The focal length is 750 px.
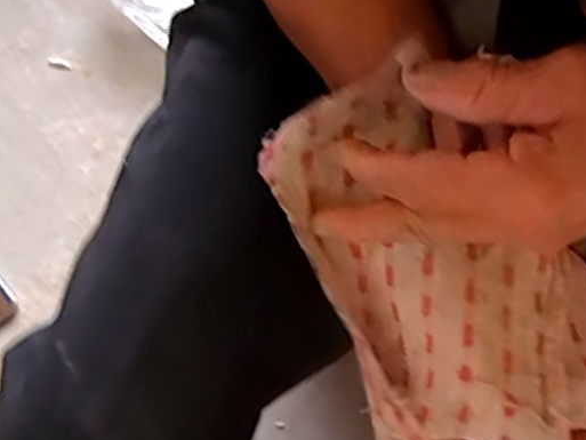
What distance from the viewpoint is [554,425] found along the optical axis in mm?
310

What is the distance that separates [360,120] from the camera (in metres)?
0.32

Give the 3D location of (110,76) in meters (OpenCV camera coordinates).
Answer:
(-0.190, -0.148, 0.791)

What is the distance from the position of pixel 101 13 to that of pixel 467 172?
0.64 meters

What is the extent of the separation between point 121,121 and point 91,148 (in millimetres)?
40

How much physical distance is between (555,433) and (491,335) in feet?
0.16

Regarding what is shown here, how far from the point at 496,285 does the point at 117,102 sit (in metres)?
0.56

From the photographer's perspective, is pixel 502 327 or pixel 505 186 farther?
pixel 502 327

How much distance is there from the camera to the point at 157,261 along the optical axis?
1.027 feet

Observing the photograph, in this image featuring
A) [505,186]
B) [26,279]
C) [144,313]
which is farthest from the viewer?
[26,279]

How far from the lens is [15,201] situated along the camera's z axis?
2.453 feet

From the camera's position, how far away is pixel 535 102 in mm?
246

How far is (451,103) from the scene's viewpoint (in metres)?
0.26

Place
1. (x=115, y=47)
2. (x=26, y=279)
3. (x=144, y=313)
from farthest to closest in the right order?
(x=115, y=47)
(x=26, y=279)
(x=144, y=313)

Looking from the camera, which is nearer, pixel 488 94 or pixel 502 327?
pixel 488 94

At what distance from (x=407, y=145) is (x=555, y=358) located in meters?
0.11

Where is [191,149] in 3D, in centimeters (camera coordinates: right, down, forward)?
(-4.5, -3.1, 33.4)

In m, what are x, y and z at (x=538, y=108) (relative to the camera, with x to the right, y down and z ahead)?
(0.081, -0.036, 0.247)

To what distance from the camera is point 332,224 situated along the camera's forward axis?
31.1 centimetres

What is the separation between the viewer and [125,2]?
2.587 feet

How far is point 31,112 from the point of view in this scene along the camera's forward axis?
0.78 m

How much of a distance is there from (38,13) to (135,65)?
12.4 cm
